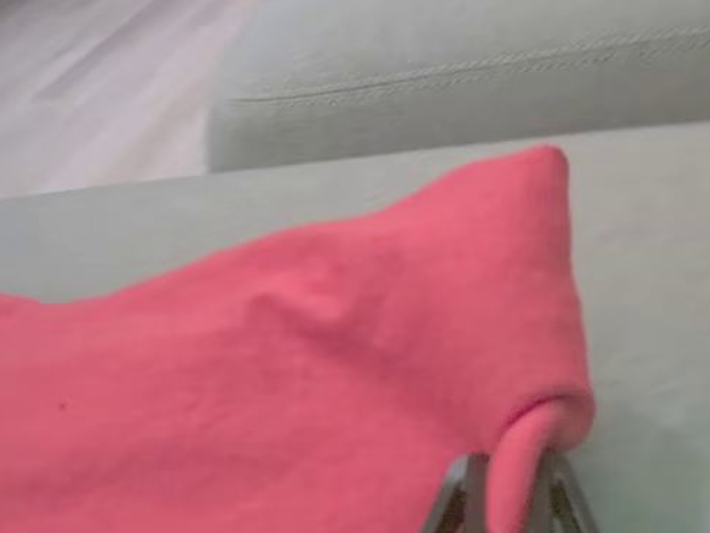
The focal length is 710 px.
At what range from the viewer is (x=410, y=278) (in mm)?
130

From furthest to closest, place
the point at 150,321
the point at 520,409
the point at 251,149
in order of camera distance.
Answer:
the point at 251,149 → the point at 150,321 → the point at 520,409

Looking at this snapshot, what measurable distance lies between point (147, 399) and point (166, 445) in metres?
0.014

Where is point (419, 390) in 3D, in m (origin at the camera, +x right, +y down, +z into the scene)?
(0.011, 0.022, 0.128)

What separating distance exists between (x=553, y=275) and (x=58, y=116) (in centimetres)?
166.6

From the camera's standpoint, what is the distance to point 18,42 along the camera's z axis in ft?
7.169

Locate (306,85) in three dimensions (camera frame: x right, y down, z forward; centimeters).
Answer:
(-2.5, -10.4, 46.7)

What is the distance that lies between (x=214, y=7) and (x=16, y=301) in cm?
189.3

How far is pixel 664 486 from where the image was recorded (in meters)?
0.118

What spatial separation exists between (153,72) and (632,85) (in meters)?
1.449

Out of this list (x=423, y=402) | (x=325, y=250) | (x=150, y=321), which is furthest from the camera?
(x=150, y=321)

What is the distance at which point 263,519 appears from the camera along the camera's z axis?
4.81 inches

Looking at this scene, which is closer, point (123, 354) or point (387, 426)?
point (387, 426)

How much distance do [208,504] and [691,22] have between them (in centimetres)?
37.7

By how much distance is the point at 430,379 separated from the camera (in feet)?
0.409

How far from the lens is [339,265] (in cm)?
14.4

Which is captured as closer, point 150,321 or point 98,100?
point 150,321

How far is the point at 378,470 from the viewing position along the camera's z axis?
0.123m

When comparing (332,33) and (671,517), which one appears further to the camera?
(332,33)

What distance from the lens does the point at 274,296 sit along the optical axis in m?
0.155

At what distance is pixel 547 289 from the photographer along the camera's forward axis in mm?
117

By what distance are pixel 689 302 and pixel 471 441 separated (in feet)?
0.249

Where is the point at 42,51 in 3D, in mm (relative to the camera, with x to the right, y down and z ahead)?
(-746, -507, 2058)
